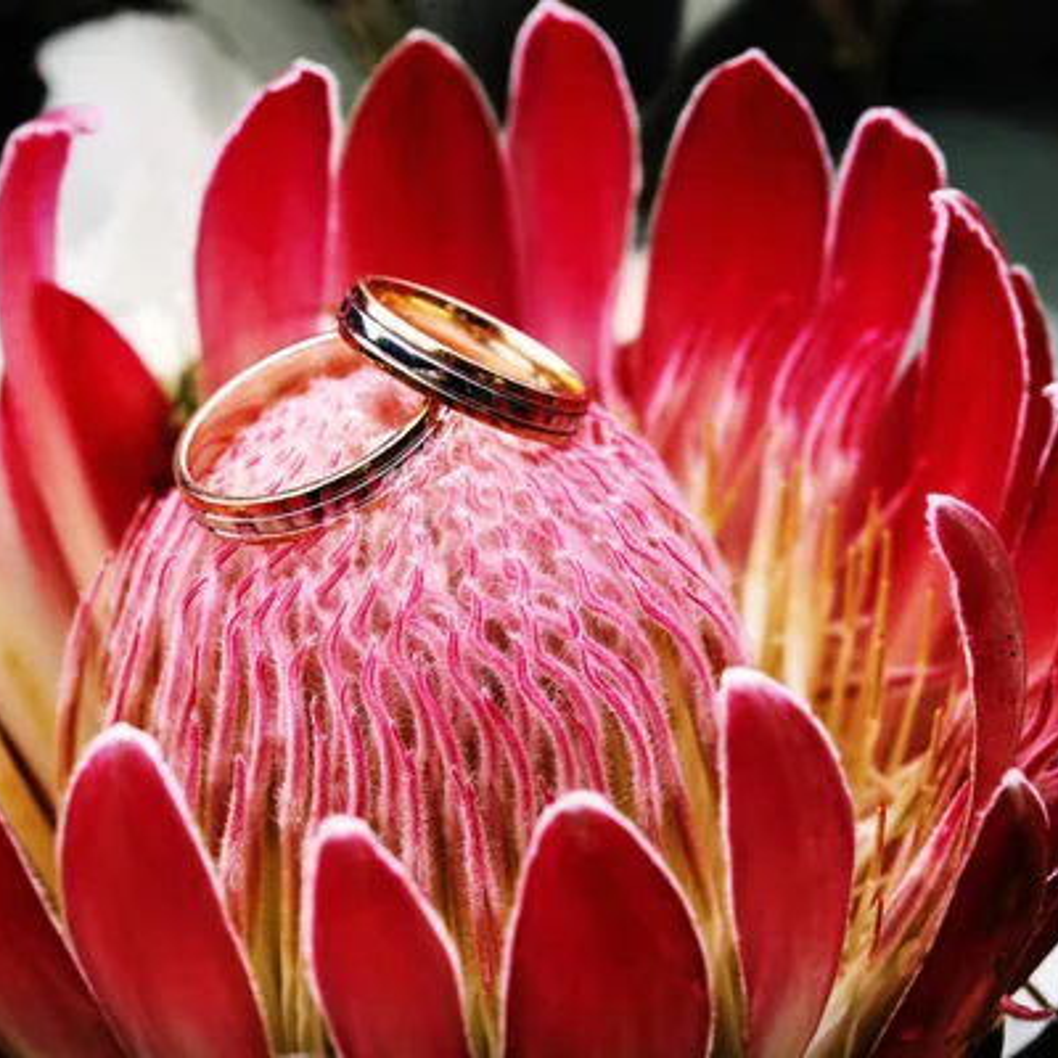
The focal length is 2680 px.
In this image, the depth of the flower center dome is roughly 20 centimeters.
Taking depth into account, the spot at pixel (117, 382) and the gold ring at (305, 495) are 4 centimeters apart.
Between the spot at pixel (117, 382) and the gold ring at (305, 495), the nearer to the camera turns out to be the gold ring at (305, 495).
The distance from the camera to the spot at pixel (384, 556) is 21 centimeters.
Depth-wise, of the spot at pixel (778, 509) and the spot at pixel (242, 784), the nearer is the spot at pixel (242, 784).
The Euclidean distance from the flower center dome at (424, 662) to the spot at pixel (384, 556) measures 1 centimeter.
